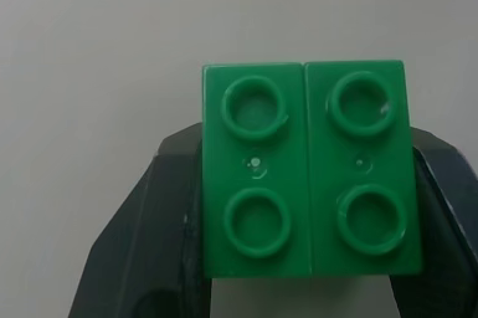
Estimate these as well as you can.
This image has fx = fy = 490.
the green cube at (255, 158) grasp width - 1.6 cm
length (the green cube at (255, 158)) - 3.3 cm
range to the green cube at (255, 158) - 7.6 cm
